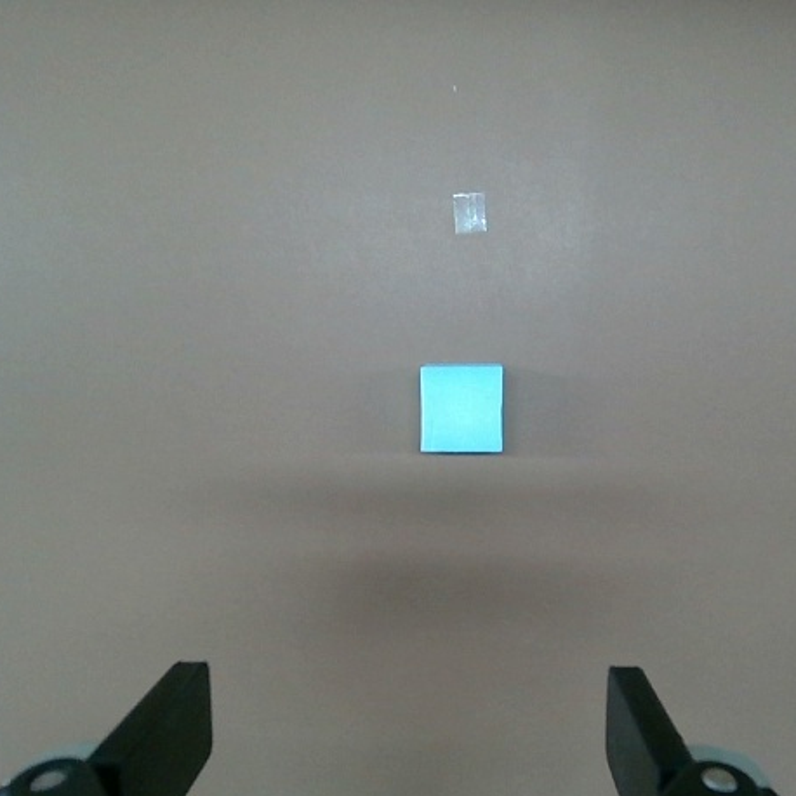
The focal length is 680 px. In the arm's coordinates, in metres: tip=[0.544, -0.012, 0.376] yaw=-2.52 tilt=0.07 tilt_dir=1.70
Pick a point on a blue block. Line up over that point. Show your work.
Blue block: pixel (461, 395)
Where the gripper would land: (456, 438)
Offset right in the image ≈ 0.004 m
Offset up in the image ≈ 0.031 m
Image right, in the arm's axes = (cos(yaw), sin(yaw)) = (cos(-2.52), sin(-2.52)) = (-0.813, -0.582)
Image up, in the arm's axes = (-sin(yaw), cos(yaw)) = (0.582, -0.813)
Move = offset right × image right + offset up × image up = 0.004 × (-0.813, -0.582) + 0.031 × (0.582, -0.813) = (0.015, -0.028) m
Target = tip + move = (0.544, -0.012) + (0.015, -0.028) = (0.559, -0.040) m
Distance to move = √(0.015² + (-0.028)²) = 0.032 m
Lined up before the move (within 0.02 m)? 0.032 ≥ 0.02, so no
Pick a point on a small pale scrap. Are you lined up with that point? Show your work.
Small pale scrap: pixel (470, 207)
Where the gripper would land: (456, 438)
Offset right in the image ≈ 0.011 m
Offset up in the image ≈ 0.174 m
Image right, in the arm's axes = (cos(yaw), sin(yaw)) = (cos(-2.52), sin(-2.52)) = (-0.813, -0.582)
Image up, in the arm's axes = (-sin(yaw), cos(yaw)) = (0.582, -0.813)
Move = offset right × image right + offset up × image up = 0.011 × (-0.813, -0.582) + 0.174 × (0.582, -0.813) = (0.092, -0.148) m
Target = tip + move = (0.544, -0.012) + (0.092, -0.148) = (0.636, -0.160) m
Distance to move = √(0.092² + (-0.148)²) = 0.174 m
Lined up (within 0.02 m)? 0.174 ≥ 0.02, so no
